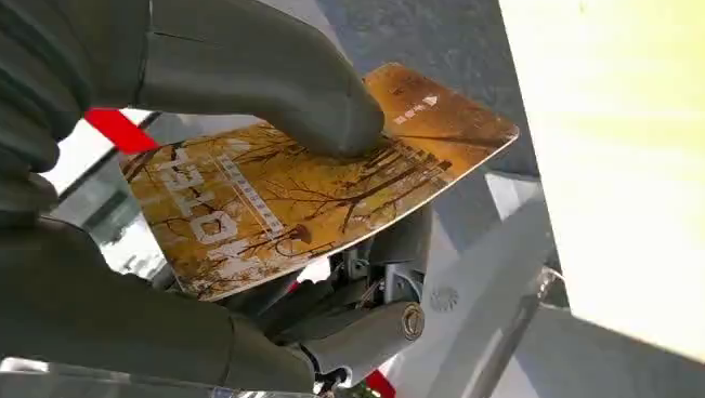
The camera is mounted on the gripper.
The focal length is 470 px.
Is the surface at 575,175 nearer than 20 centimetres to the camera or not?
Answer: No
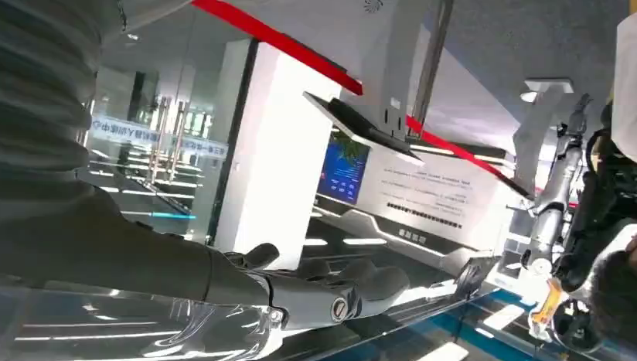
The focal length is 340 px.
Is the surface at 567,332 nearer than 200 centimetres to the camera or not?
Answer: Yes
